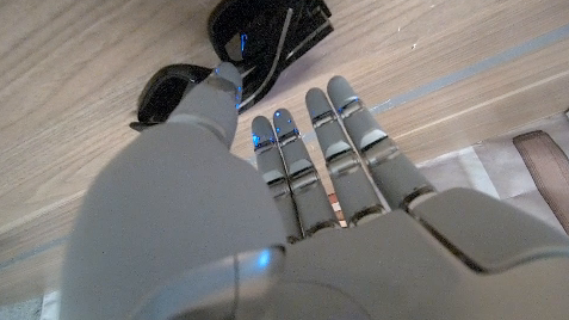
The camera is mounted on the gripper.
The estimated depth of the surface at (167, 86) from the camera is seventeen centimetres.
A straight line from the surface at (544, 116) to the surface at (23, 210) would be seventy-two centimetres long.
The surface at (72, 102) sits seventeen centimetres from the camera.
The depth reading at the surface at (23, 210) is twenty-seven centimetres.
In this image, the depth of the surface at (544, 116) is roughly forty-three centimetres.
